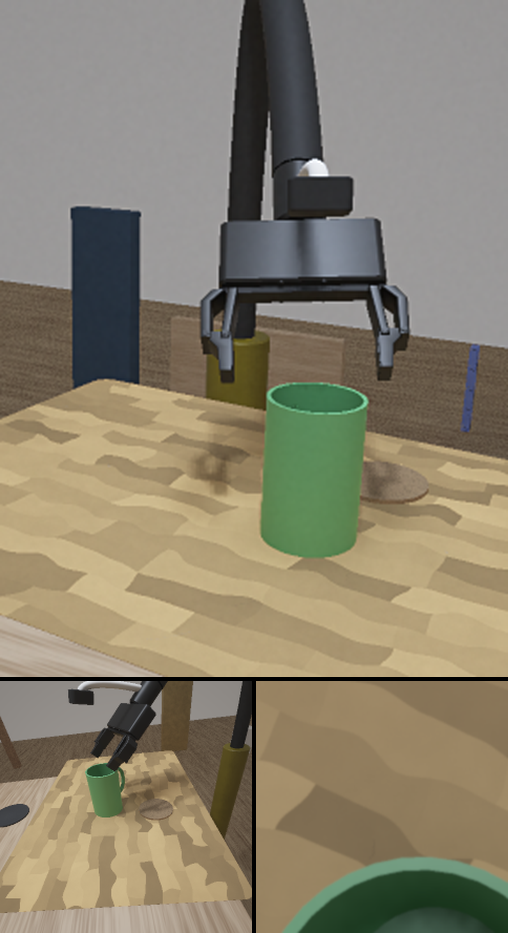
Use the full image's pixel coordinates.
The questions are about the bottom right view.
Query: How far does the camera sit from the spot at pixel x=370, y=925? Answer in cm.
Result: 21.5 centimetres
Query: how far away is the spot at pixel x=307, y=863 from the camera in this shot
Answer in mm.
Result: 254 millimetres
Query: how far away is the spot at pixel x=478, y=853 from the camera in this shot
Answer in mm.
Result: 246 millimetres
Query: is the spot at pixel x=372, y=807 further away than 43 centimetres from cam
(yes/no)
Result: no
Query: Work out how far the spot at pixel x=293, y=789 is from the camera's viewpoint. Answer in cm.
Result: 26.3 centimetres
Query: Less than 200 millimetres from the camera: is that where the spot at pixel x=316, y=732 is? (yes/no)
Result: no
